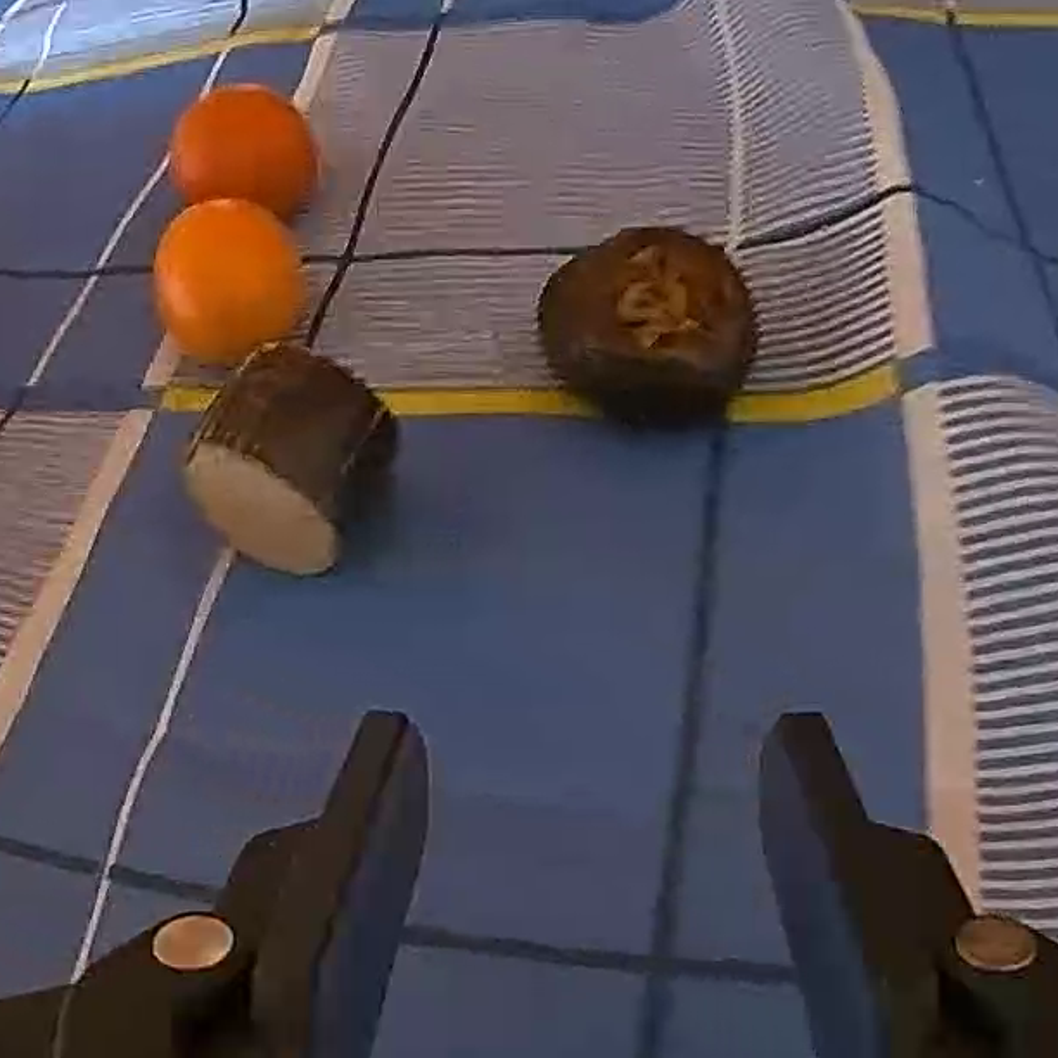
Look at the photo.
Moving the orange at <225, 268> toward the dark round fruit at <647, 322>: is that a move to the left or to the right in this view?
Right
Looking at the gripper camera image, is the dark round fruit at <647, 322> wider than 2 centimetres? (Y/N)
Y
